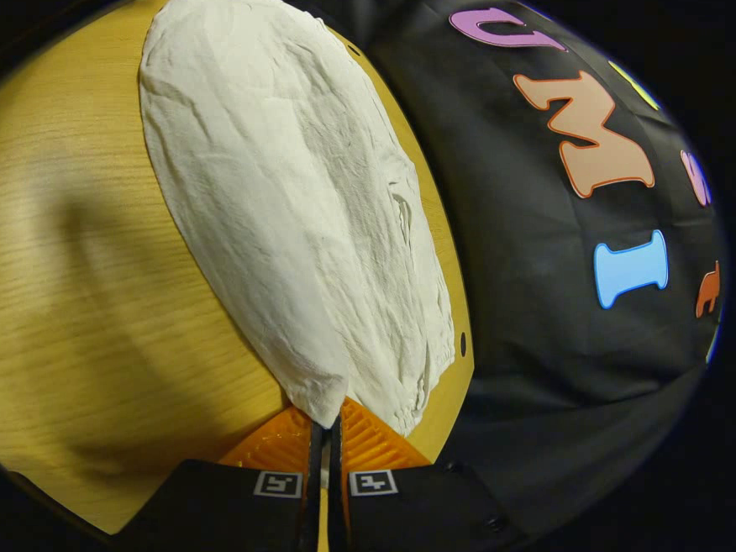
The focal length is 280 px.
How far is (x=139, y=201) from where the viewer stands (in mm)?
67

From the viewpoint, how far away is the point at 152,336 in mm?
66

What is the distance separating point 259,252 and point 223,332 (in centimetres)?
3.9

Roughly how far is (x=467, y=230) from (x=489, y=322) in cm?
27.7

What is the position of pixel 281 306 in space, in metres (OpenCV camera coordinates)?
(-0.034, 0.014, 0.102)

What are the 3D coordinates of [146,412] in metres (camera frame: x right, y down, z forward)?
(-0.072, 0.053, 0.056)

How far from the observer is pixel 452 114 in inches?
22.20

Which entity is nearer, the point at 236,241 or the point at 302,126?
the point at 236,241

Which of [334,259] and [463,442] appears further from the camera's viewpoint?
[463,442]

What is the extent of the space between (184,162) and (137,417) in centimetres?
10.9

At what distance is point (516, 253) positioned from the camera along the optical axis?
58.6cm

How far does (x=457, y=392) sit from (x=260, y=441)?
1.658 ft

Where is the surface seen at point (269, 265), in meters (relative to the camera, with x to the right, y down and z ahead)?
(-0.038, -0.005, 0.099)

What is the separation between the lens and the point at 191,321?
0.264ft

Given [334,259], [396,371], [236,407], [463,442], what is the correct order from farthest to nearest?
[463,442], [396,371], [334,259], [236,407]

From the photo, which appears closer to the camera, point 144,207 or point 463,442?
point 144,207

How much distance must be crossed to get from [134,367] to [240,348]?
45 millimetres

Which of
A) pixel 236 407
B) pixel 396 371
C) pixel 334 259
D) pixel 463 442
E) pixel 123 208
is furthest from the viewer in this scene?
pixel 463 442

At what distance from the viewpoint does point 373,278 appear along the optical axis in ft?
0.573

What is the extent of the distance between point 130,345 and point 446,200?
2.331ft

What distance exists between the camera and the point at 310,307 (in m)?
0.111

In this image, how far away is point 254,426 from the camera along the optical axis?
0.303 feet

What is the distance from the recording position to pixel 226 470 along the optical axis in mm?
53
